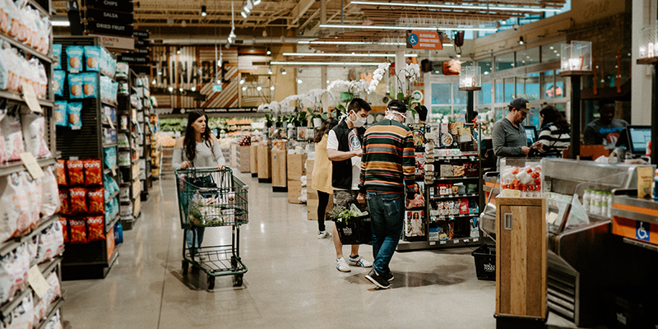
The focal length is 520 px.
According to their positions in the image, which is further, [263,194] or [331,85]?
[263,194]

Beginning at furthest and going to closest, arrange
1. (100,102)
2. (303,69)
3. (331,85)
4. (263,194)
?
(303,69)
(263,194)
(331,85)
(100,102)

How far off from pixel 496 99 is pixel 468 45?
3063 mm

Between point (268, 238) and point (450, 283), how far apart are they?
2916 millimetres

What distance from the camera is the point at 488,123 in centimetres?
1403

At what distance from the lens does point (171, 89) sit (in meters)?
21.7

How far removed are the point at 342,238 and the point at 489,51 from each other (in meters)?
17.8

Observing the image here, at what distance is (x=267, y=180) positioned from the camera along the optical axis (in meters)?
13.9

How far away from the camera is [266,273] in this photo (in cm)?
524

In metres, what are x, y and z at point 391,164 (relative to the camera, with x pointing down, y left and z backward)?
(0.00, -0.56, -4.56)

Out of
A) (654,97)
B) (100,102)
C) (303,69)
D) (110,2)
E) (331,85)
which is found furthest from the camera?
(303,69)

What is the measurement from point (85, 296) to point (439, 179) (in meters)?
3.84

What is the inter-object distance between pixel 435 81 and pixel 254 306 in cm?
2001

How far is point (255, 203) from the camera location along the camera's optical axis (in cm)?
1020

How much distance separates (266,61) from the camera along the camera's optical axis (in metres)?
25.0

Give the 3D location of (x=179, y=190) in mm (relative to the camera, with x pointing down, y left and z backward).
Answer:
(247, 1421, -4906)

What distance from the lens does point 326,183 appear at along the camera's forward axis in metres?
6.64

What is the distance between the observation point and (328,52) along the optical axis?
50.6 feet

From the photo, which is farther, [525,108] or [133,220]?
[133,220]

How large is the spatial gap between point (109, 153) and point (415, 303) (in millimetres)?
3747

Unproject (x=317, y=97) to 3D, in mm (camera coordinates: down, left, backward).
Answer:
(-1734, 287, -13336)

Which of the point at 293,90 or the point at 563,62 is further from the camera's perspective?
the point at 293,90

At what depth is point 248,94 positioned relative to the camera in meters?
25.6
